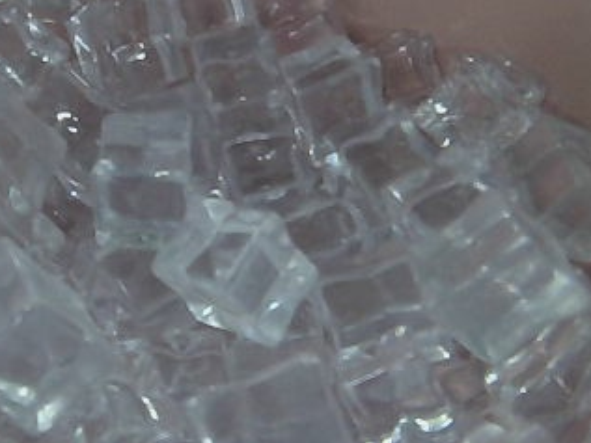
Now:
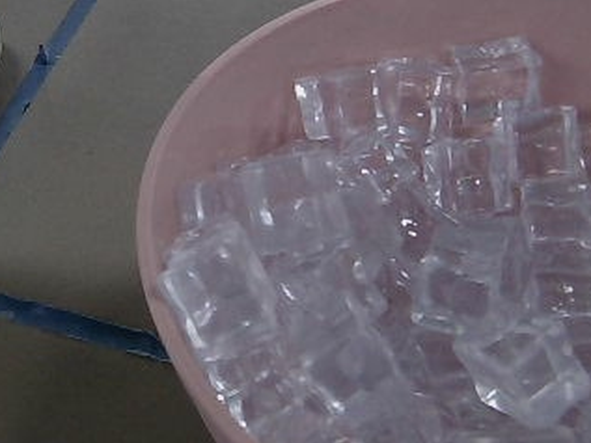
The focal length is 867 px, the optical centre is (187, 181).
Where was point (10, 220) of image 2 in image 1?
out of view
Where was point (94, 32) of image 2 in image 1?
out of view
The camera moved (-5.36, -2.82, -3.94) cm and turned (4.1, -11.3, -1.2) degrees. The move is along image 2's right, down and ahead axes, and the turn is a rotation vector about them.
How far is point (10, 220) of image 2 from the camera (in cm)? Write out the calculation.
Match in image 1: out of view, so can't triangulate
Estimated depth: about 33.9 cm
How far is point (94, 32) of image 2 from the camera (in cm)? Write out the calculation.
Match in image 1: out of view, so can't triangulate
Estimated depth: about 41.3 cm
